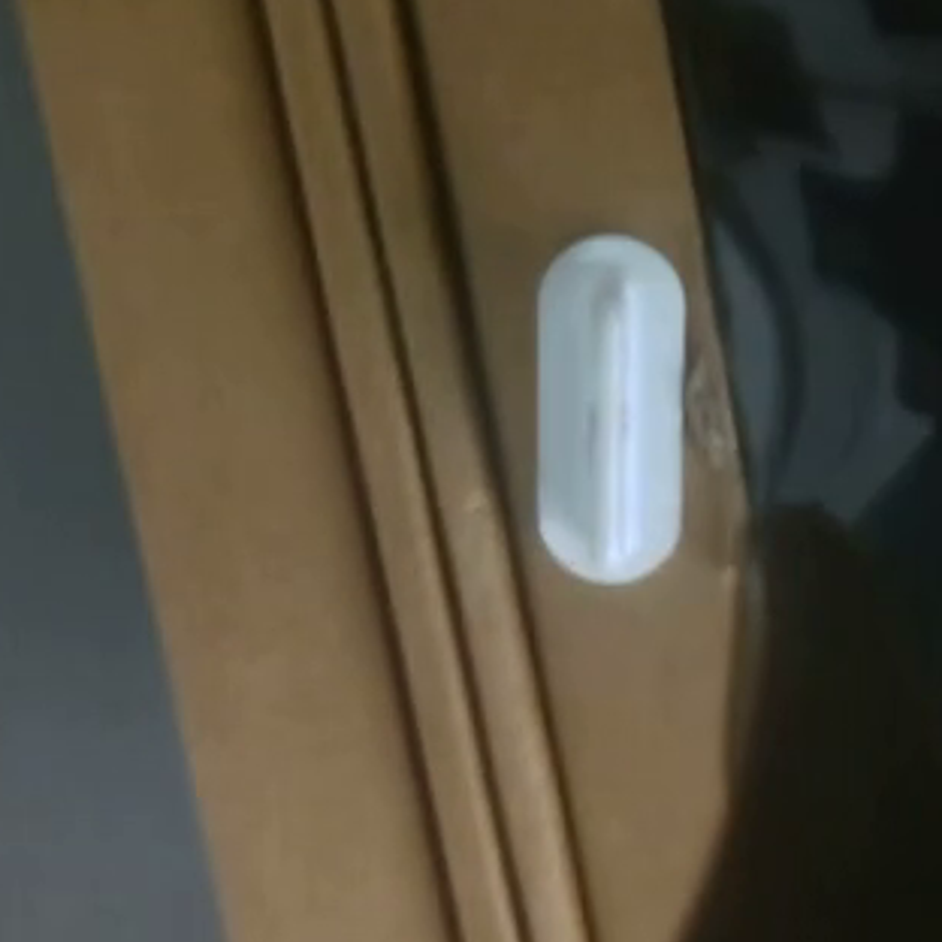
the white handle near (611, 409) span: 4.0 cm
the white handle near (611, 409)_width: 1.6 cm
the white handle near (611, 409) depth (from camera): 20.3 cm
